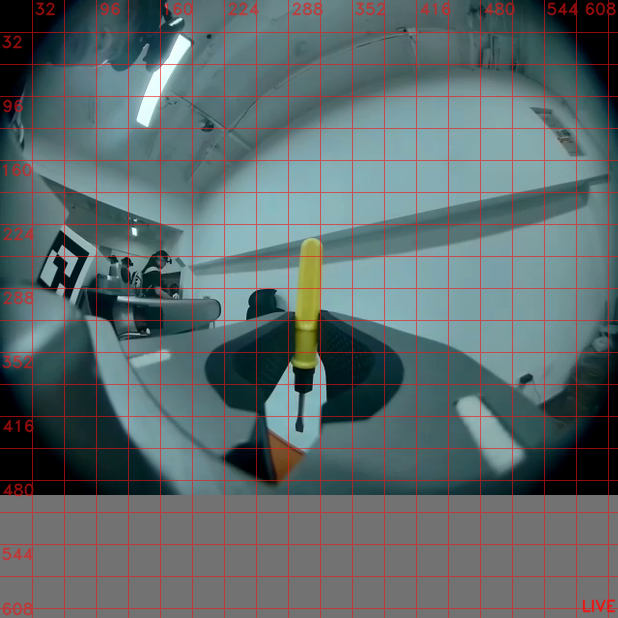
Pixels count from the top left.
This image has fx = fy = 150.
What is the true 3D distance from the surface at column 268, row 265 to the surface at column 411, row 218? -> 114 centimetres.
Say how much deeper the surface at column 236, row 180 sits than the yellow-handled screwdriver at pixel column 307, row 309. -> 170 centimetres.
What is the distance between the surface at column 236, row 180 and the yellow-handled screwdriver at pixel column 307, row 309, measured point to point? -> 220 centimetres.
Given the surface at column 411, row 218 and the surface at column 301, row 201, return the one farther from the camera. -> The surface at column 301, row 201.
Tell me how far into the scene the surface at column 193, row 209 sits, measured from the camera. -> 237 centimetres.
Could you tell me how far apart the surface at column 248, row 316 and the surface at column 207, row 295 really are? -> 112 centimetres.
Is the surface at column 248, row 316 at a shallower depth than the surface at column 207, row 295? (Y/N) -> Y.
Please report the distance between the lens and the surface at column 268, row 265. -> 127 centimetres.
